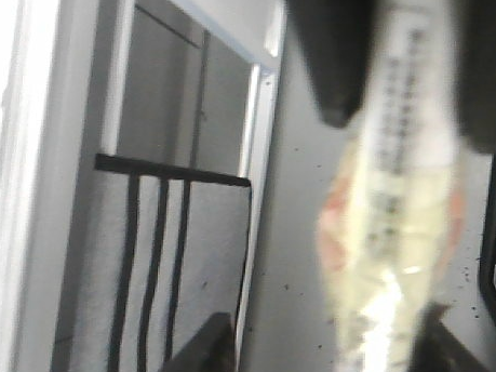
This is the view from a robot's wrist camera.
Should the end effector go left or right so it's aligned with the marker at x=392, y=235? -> right
